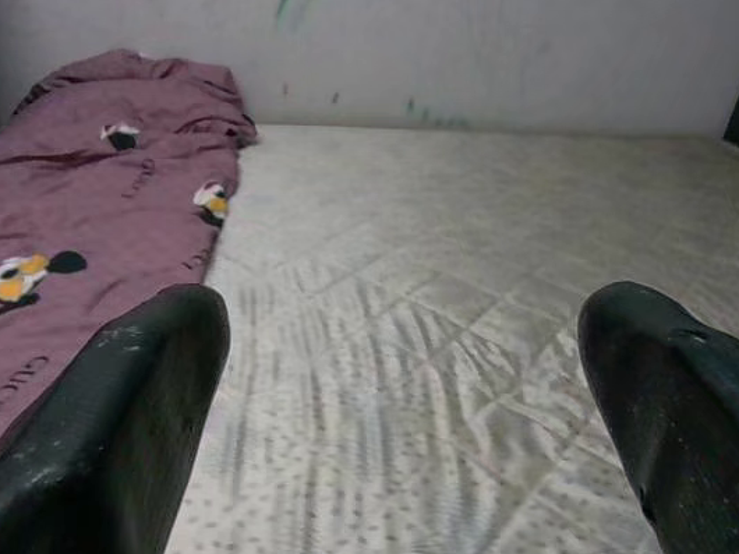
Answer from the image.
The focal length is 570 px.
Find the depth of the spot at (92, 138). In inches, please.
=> The spot at (92, 138) sits about 40.3 in away.
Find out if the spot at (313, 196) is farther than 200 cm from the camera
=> no
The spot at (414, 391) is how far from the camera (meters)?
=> I'd estimate 0.633 m.
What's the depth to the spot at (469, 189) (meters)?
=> I'd estimate 1.099 m.
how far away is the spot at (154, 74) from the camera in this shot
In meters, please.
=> 1.201 m from the camera.
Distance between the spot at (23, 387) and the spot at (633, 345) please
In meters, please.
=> About 0.635 m apart.
